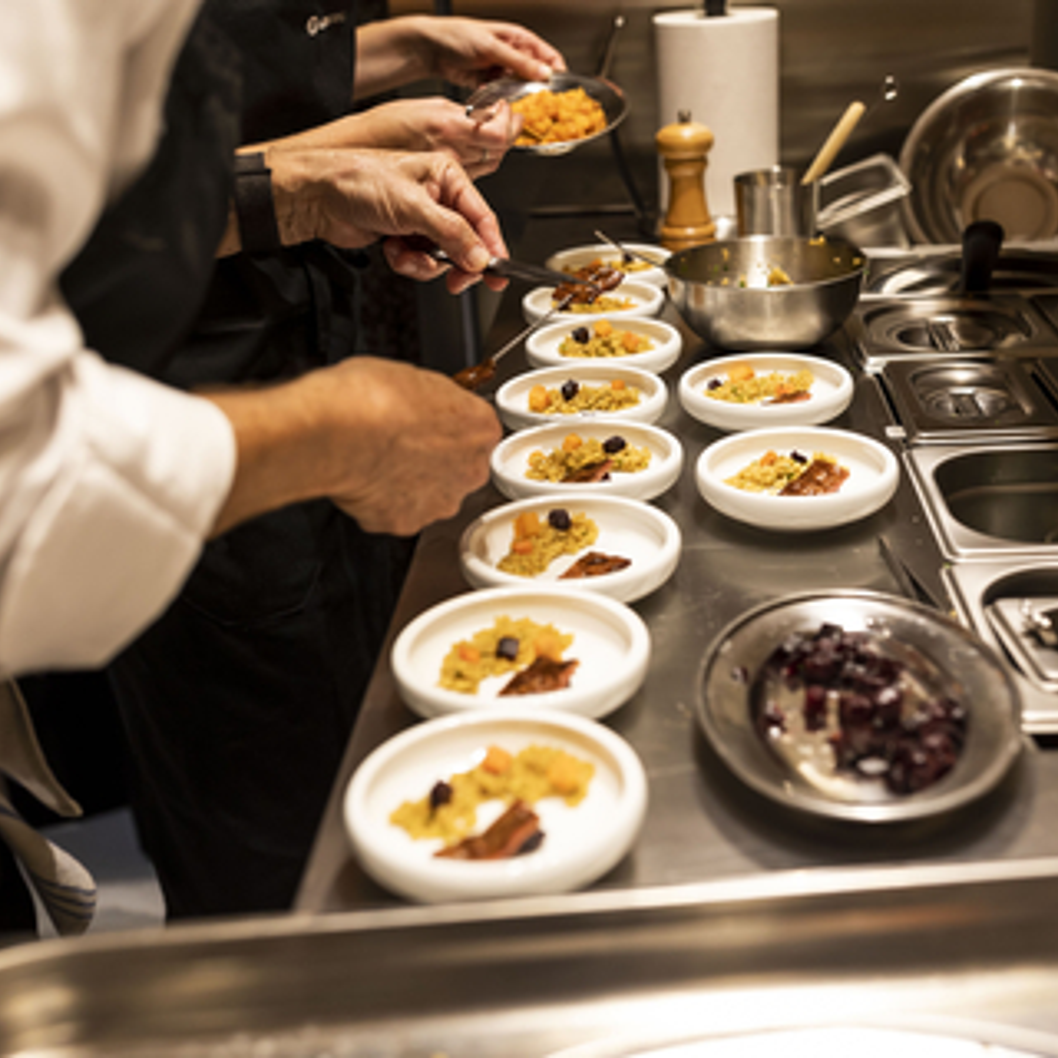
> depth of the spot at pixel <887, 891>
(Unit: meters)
0.717
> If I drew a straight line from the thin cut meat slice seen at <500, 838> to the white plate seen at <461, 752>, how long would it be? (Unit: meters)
0.090
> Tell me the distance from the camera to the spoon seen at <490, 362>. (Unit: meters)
1.441
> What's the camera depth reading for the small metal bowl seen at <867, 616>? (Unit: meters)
0.973
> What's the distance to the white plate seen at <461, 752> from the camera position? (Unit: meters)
0.885
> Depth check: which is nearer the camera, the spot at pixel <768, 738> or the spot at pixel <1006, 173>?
spot at pixel <768, 738>
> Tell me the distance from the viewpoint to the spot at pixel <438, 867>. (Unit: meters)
0.781
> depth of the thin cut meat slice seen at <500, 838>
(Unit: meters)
0.805
